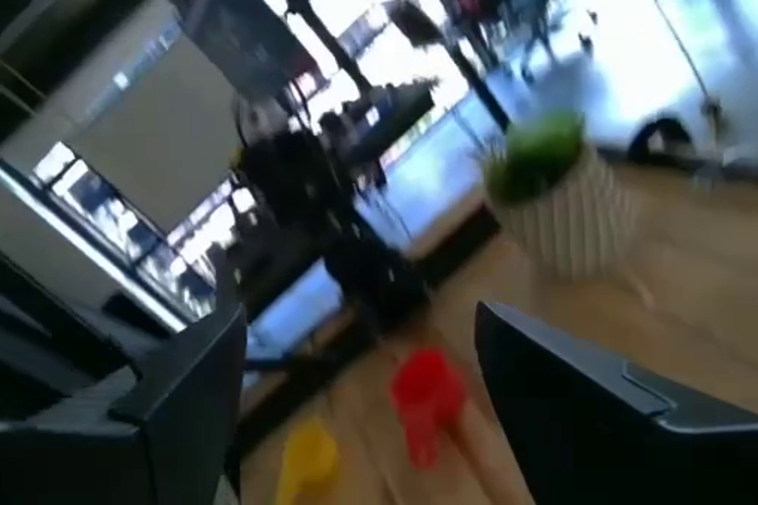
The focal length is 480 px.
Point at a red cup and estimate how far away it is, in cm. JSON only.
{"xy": [428, 392], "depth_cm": 54.9}
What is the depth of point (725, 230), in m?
0.48
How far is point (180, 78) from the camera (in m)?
2.92
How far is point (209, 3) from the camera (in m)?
1.22
